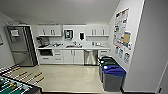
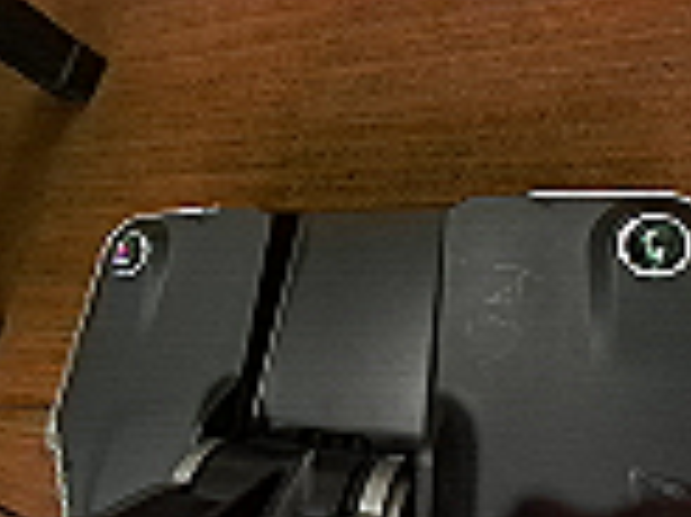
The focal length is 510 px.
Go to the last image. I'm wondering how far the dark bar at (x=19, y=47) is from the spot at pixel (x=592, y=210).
1026 millimeters
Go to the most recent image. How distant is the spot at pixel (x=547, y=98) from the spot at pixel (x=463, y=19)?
195 millimeters
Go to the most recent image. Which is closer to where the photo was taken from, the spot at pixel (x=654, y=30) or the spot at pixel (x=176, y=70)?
the spot at pixel (x=654, y=30)
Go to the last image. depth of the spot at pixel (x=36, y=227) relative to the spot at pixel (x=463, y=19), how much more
237 millimeters
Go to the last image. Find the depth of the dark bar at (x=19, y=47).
972 millimeters
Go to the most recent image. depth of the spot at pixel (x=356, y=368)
491 millimeters
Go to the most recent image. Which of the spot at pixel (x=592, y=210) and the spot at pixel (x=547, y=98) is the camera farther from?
the spot at pixel (x=547, y=98)
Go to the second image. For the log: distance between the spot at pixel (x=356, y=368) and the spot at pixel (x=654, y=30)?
632 millimeters
